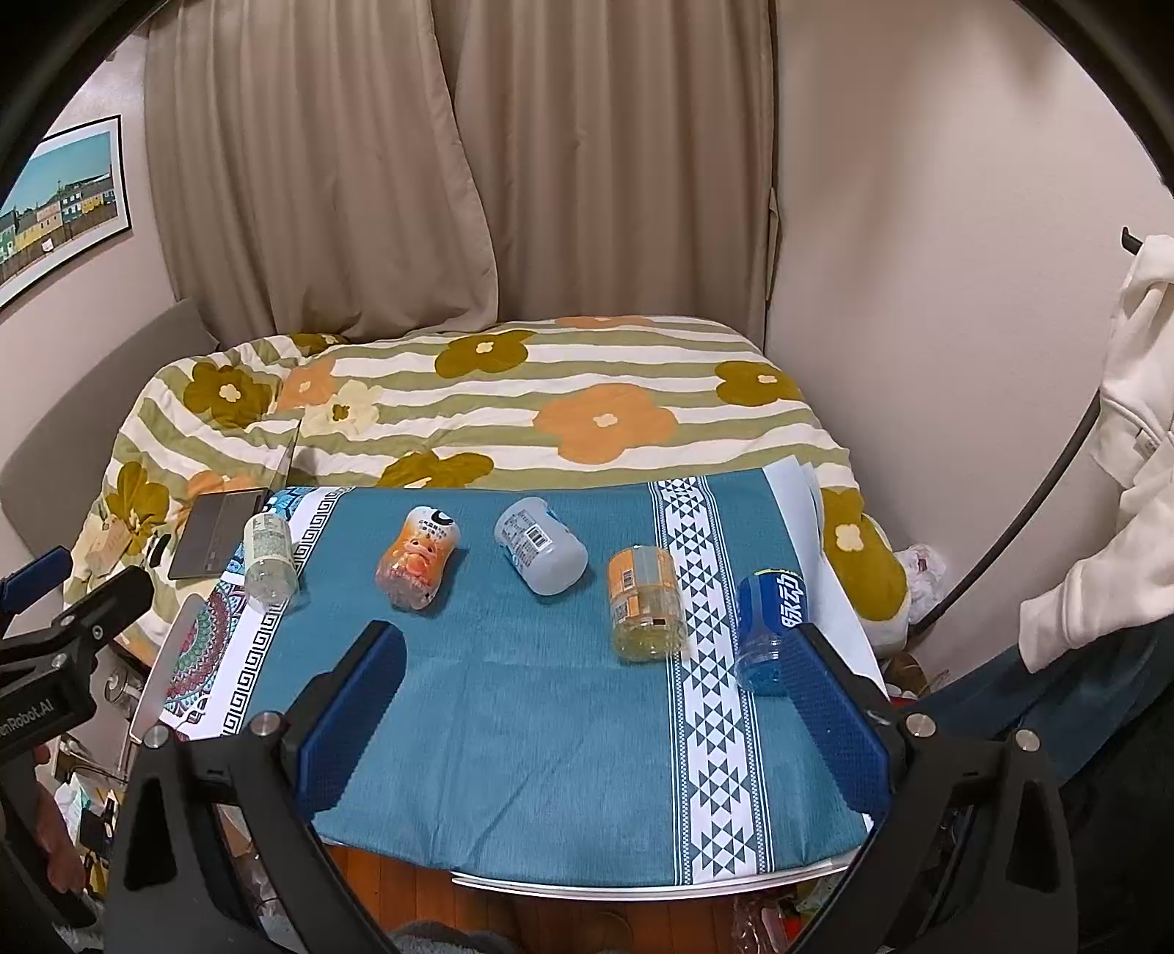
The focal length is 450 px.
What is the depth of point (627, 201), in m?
1.221
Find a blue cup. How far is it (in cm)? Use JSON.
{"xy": [769, 633], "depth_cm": 30.7}
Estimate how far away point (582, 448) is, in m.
0.882
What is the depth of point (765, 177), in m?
1.092
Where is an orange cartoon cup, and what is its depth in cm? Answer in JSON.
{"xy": [416, 558], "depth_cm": 38.0}
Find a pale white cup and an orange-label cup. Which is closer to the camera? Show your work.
Pale white cup: pixel (540, 544), depth ≈ 38.3 cm
Orange-label cup: pixel (645, 602), depth ≈ 33.6 cm
Comparison: 33.6 < 38.3
Closer to the camera: orange-label cup
